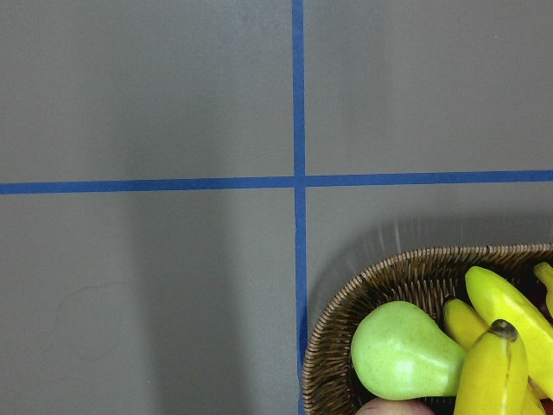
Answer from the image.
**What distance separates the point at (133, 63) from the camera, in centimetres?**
about 35.6 cm

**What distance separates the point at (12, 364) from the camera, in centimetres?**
about 37.5 cm

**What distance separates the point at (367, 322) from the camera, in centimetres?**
about 31.5 cm

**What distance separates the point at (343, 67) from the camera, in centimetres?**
about 35.3 cm

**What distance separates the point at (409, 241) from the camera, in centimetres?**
about 36.2 cm

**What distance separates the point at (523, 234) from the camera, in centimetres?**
about 35.9 cm

